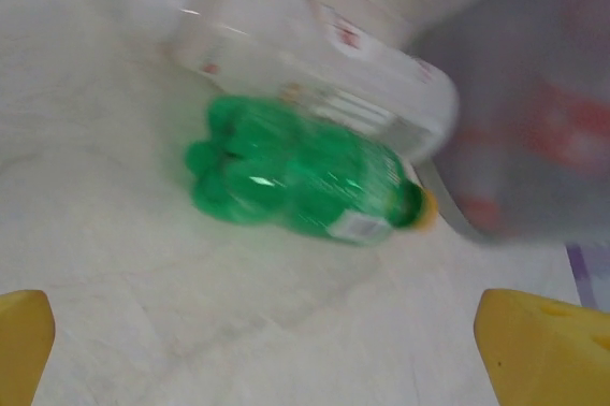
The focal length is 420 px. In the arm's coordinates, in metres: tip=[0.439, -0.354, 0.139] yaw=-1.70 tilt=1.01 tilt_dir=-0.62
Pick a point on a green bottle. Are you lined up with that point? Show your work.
Green bottle: pixel (272, 163)
Going straight down, the gripper lands at: (103, 319)
Offset right in the picture: about 0.046 m
Offset up in the picture: about 0.062 m
Picture right, in the arm's axes = (cos(yaw), sin(yaw)) = (cos(-1.70), sin(-1.70)) = (-0.129, -0.992)
Picture up, in the arm's axes = (-sin(yaw), cos(yaw)) = (0.992, -0.129)
Move = offset right * picture right + offset up * picture up = 0.046 * (-0.129, -0.992) + 0.062 * (0.992, -0.129) = (0.056, -0.054) m
Goal = tip + move = (0.439, -0.354) + (0.056, -0.054) = (0.495, -0.408) m
Length of the move = sqrt(0.056^2 + (-0.054)^2) = 0.078 m
Lined up (within 0.02 m)? 0.078 >= 0.02, so no
